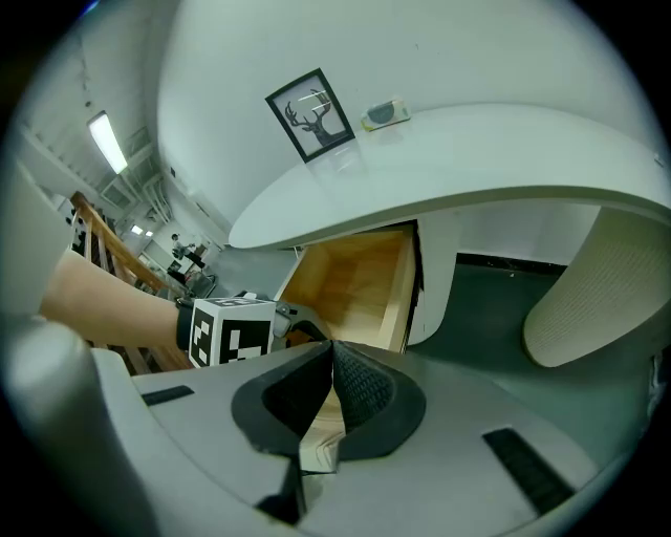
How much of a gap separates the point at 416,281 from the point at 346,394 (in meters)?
0.23

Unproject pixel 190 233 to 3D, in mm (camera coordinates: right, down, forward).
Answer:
(-3922, -879, 3343)

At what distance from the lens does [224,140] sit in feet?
2.63

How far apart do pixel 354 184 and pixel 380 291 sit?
0.759 feet

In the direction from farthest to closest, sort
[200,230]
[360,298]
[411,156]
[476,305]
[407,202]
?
[200,230], [476,305], [360,298], [411,156], [407,202]

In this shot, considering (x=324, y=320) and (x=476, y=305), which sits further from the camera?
(x=476, y=305)

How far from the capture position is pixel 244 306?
129 millimetres

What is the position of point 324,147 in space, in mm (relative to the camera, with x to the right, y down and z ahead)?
(-30, -315, 363)

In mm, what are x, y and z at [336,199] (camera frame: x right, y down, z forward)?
(0, -56, 129)

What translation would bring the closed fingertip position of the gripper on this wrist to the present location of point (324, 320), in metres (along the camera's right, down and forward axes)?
(-0.018, 0.065, 0.226)

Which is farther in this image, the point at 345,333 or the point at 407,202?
the point at 345,333

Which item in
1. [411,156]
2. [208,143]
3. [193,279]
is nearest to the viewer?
[411,156]

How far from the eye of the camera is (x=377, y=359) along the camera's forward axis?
80mm

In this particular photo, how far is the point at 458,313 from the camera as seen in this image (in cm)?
65.1

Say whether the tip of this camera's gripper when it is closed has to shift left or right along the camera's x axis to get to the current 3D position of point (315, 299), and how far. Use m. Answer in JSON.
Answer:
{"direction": "left", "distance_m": 0.042}

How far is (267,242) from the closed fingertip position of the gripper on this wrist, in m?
0.10

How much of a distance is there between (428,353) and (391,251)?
61.5cm

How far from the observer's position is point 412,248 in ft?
0.79

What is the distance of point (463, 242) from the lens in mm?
777

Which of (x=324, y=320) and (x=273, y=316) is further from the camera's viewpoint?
(x=324, y=320)

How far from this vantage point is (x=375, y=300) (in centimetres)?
30.7

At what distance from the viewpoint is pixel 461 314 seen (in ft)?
2.10

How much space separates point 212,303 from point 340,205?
0.14 meters

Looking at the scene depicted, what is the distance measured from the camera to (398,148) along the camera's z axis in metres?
0.16

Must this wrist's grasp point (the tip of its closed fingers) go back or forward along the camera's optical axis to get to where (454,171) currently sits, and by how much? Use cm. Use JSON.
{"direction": "back", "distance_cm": 2.4}

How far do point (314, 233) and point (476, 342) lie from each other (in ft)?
2.82

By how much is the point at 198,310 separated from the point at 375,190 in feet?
0.63
